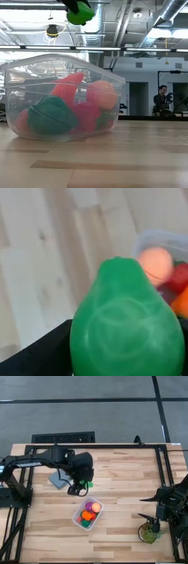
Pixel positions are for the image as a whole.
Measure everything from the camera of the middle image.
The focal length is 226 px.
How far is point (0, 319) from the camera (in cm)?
34.0
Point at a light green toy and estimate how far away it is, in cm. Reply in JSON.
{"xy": [125, 346], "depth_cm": 6.7}
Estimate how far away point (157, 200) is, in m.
0.36
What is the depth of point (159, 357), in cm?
6.9
